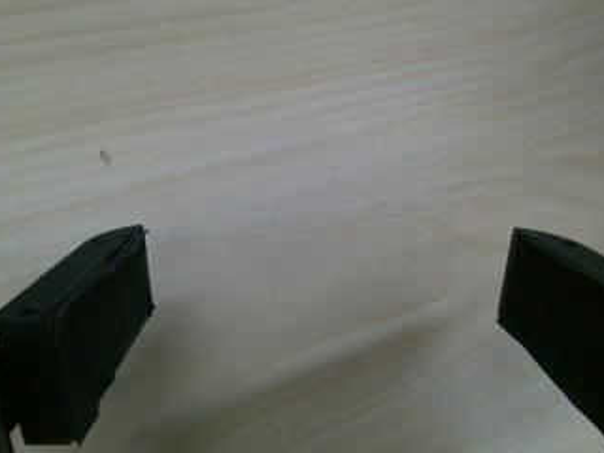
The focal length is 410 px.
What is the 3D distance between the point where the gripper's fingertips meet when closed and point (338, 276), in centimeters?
1.1

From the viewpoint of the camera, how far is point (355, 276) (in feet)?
0.40

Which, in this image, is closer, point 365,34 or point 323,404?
point 323,404

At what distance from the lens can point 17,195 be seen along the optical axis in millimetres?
115

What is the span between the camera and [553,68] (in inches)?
6.47

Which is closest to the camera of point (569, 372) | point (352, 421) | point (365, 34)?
point (569, 372)

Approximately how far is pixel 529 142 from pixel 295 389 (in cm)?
11.8

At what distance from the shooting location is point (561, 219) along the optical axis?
0.451ft

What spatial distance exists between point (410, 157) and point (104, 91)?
0.10 meters

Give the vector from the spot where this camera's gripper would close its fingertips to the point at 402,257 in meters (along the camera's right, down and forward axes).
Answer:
(0.024, 0.002, 0.011)

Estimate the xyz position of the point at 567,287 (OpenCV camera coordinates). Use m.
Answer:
(0.049, 0.011, 0.077)

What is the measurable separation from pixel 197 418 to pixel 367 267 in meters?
0.06

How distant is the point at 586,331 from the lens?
2.88 inches

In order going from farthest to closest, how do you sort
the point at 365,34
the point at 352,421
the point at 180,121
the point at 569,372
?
the point at 365,34, the point at 180,121, the point at 352,421, the point at 569,372

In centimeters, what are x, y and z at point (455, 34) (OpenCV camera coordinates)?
(6.1, -7.6, 16.5)

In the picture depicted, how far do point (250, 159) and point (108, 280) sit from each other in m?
0.07

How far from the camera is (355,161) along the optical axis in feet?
0.44

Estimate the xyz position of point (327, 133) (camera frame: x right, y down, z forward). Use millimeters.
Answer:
(8, -31, 138)

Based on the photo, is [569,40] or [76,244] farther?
[569,40]

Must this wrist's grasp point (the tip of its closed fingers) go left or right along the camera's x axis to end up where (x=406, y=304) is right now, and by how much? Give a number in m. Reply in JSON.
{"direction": "right", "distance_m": 0.024}

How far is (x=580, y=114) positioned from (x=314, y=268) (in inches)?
4.75

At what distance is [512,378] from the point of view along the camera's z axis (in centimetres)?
11.6

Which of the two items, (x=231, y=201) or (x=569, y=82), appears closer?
(x=231, y=201)

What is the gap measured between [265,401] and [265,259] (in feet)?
0.12

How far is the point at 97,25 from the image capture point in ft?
0.47

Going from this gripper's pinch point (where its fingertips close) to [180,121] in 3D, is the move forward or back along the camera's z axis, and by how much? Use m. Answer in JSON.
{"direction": "forward", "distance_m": 0.019}

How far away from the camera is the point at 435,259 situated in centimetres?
12.6
